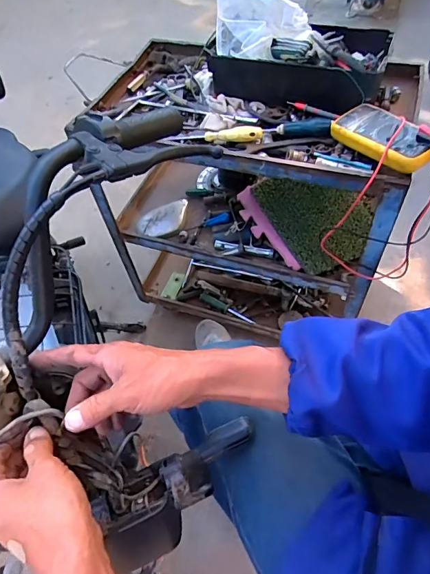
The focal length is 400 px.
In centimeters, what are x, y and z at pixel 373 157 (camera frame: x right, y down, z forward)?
(26.1, -21.3, 63.8)

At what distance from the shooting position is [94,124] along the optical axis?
0.391 metres

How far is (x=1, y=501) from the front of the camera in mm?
335

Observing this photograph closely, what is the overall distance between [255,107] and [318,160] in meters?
0.182

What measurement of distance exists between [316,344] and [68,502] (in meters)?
0.244

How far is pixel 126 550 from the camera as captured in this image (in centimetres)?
39.7

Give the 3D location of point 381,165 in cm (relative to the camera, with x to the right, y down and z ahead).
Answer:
(26.1, -19.0, 60.9)

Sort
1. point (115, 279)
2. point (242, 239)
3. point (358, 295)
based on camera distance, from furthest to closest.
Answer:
point (115, 279) > point (242, 239) > point (358, 295)

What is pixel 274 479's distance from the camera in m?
0.452

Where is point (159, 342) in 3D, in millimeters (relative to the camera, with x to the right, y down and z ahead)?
(-178, 174, 1284)

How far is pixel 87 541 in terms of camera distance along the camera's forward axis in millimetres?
317

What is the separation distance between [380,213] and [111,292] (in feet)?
3.140

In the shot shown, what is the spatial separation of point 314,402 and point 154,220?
747 millimetres

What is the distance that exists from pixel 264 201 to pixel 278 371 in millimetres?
661

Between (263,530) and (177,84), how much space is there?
0.816 m

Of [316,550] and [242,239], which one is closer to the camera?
[316,550]

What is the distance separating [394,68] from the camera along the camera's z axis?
2.603 ft

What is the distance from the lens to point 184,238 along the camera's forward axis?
3.233 ft

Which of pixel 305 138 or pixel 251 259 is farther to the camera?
pixel 251 259

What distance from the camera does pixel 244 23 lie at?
29.78 inches

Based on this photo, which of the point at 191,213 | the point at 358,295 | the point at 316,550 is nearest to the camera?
the point at 316,550

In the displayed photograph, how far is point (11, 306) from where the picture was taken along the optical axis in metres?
0.367
